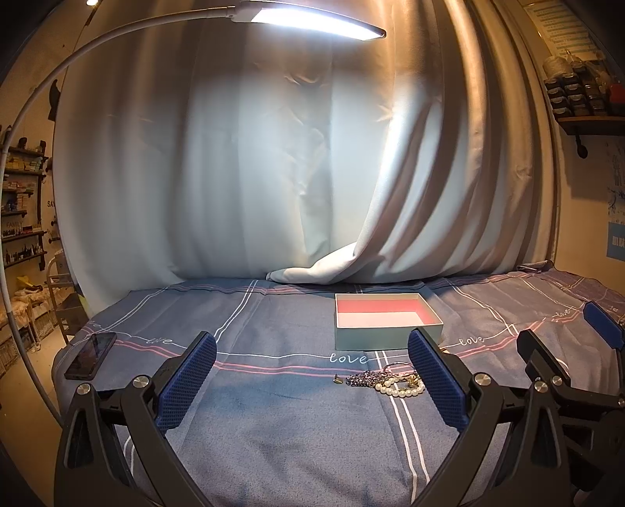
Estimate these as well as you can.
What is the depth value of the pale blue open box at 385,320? The pale blue open box at 385,320 sits about 50.8 cm away.
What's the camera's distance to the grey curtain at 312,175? Around 61.1 cm.
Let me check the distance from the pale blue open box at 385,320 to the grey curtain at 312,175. I'd say 40.9 cm.
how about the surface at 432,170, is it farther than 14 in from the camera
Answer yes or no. yes
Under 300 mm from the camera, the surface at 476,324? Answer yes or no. no
